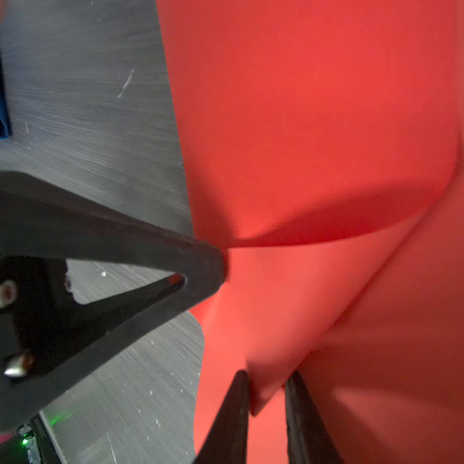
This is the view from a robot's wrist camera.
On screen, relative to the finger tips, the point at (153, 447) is lower.
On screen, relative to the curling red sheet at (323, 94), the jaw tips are lower.
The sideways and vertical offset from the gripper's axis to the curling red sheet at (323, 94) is 0.6 inches to the right and 3.4 inches up.
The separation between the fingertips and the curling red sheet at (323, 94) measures 3.5 inches.
